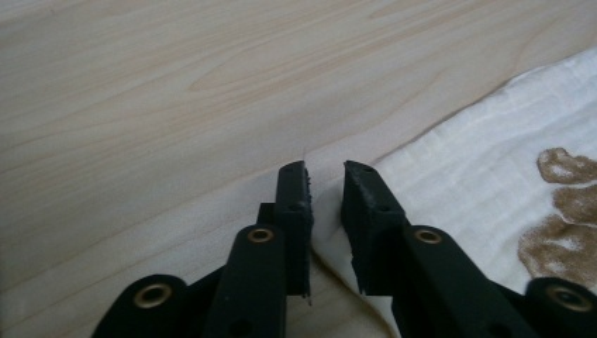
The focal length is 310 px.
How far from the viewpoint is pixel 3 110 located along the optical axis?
13.1 centimetres

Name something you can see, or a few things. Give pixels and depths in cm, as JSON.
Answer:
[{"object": "cloth", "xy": [456, 175], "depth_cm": 12.2}]

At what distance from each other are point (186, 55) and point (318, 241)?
0.11 m

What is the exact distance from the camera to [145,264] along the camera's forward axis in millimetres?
105

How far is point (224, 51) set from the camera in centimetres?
14.8

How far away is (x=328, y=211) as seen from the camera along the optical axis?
0.314 feet

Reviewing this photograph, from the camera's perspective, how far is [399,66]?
146 millimetres

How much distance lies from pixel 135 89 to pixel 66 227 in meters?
0.06

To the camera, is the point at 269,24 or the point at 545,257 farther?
the point at 269,24

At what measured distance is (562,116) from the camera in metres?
0.14

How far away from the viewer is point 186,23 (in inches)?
6.14

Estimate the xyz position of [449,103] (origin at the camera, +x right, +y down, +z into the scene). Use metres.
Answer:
(0.068, -0.030, 0.137)

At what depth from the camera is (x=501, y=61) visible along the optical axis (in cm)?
14.9

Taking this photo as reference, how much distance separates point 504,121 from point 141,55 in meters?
0.17

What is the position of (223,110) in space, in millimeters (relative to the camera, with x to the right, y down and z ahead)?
(-33, -25, 133)

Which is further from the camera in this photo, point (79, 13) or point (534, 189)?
point (79, 13)

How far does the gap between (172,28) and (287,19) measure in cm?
5.9
